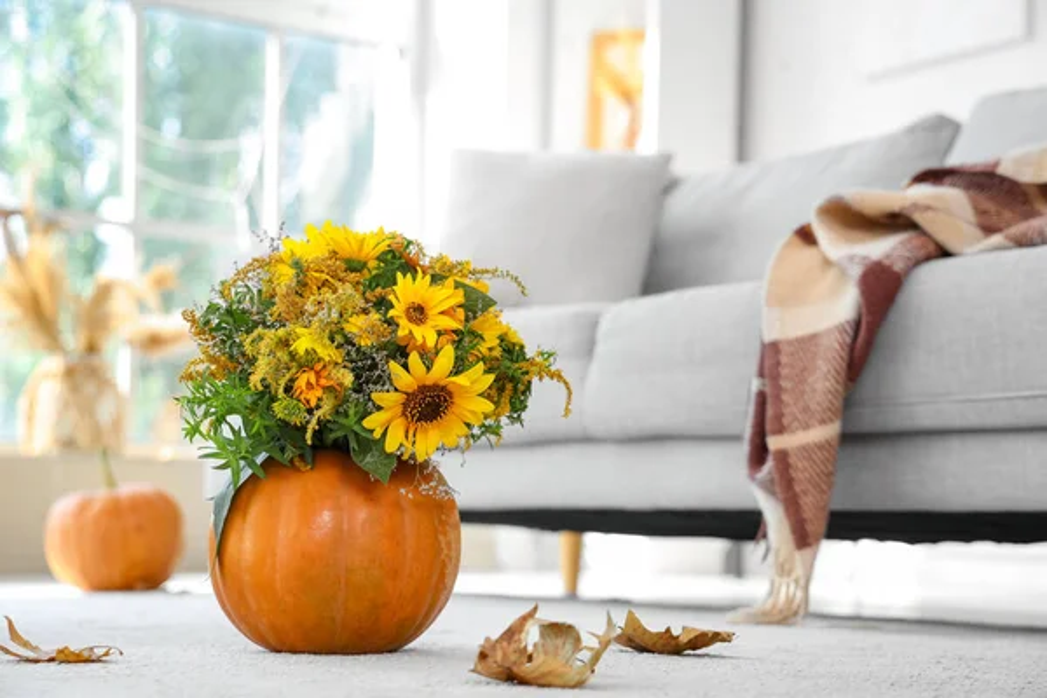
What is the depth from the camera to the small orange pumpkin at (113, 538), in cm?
282.2
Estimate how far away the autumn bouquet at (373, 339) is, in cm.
134.4
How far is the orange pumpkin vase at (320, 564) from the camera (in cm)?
135.2
